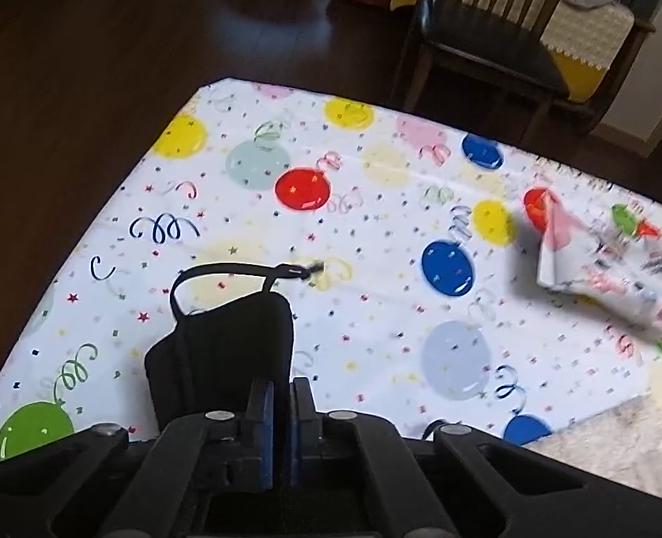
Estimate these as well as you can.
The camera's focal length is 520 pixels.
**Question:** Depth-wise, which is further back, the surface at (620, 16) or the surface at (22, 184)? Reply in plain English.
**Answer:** It would be the surface at (620, 16).

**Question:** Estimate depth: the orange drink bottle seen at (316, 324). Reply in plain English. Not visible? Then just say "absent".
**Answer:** absent

